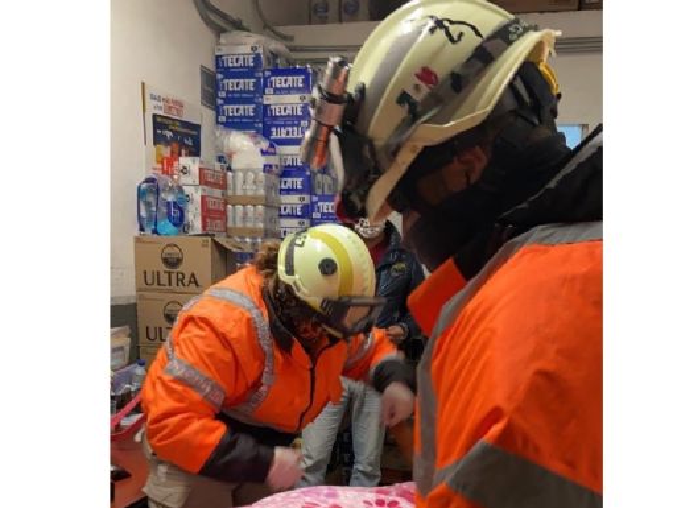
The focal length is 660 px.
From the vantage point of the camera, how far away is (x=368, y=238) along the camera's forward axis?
390 cm

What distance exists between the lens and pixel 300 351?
2150 millimetres

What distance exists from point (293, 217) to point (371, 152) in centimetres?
358

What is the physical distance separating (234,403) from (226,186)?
2.40m

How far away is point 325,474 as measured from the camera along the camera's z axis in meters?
3.55

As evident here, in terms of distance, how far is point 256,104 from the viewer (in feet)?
15.3

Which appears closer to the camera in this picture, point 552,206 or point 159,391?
point 552,206

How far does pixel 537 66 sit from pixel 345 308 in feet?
3.90

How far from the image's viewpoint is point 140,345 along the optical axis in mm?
3538

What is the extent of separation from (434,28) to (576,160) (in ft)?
0.97

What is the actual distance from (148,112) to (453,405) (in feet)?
11.5

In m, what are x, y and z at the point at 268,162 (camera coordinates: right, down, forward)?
(-0.48, -0.63, 4.54)

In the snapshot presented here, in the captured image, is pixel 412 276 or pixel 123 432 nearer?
pixel 123 432

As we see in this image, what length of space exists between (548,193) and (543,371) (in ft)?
0.82

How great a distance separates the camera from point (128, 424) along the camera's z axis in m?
2.72

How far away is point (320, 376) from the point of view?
7.54 feet

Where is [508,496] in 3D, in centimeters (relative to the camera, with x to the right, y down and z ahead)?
(17, 24, 65)

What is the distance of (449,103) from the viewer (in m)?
0.93

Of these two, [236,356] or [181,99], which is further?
[181,99]

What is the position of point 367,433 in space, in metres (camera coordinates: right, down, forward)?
(0.16, 0.98, 3.58)

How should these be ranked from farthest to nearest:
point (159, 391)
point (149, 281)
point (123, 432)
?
point (149, 281) > point (123, 432) > point (159, 391)

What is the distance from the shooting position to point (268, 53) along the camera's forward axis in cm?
472

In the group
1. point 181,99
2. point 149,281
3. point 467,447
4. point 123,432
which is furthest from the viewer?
point 181,99
